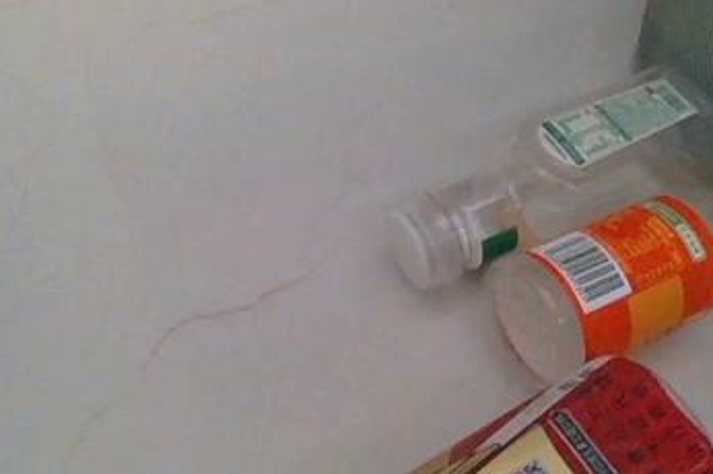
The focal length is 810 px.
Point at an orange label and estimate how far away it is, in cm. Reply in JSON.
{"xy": [639, 273], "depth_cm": 32.2}
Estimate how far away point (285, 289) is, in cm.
38.7
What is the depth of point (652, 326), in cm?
32.8
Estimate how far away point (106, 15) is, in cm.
50.5
